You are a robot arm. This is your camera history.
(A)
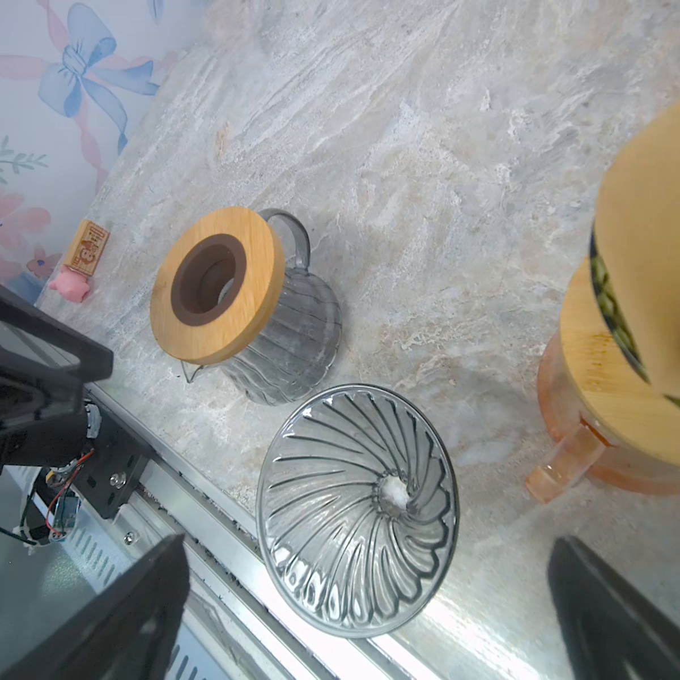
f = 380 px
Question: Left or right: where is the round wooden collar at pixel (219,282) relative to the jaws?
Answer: left

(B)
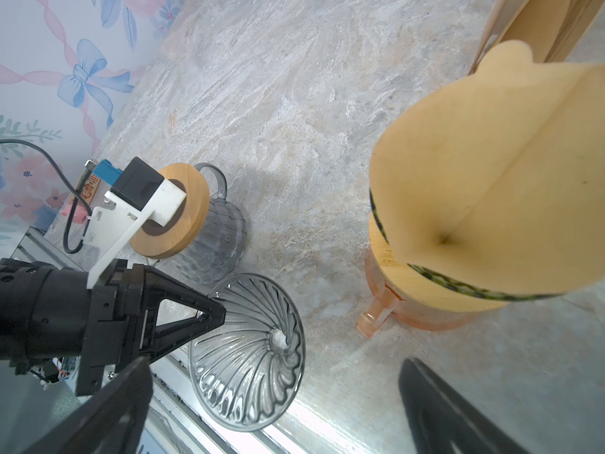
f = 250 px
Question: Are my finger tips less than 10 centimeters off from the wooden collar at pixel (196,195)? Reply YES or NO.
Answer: NO

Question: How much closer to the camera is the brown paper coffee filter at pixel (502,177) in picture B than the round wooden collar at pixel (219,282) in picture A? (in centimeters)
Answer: 11.5 centimeters

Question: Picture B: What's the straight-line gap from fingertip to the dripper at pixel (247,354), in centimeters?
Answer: 16.8 centimeters

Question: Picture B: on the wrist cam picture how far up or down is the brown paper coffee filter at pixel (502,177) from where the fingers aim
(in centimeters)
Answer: 4.9 centimeters up

